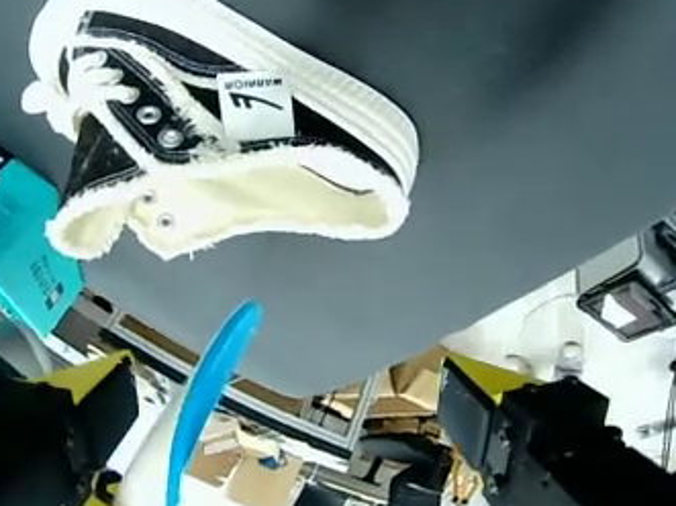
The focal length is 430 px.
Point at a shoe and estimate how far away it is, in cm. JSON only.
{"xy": [215, 135], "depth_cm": 19.4}
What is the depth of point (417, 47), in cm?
19.8
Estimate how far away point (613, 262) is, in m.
0.79
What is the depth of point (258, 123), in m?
0.20
